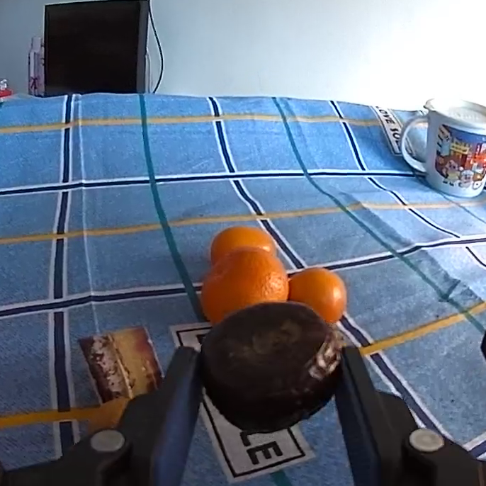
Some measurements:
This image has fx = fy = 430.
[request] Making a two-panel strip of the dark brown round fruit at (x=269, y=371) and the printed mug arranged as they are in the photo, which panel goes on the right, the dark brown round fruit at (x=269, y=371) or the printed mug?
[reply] the printed mug
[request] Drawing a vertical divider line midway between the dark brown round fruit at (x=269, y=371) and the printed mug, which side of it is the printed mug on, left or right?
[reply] right
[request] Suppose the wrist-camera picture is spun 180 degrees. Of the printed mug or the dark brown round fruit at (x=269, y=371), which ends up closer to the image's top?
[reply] the dark brown round fruit
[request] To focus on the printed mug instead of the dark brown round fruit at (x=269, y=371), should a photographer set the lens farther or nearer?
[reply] farther
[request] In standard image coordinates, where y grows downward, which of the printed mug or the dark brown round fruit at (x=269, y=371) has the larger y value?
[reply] the dark brown round fruit
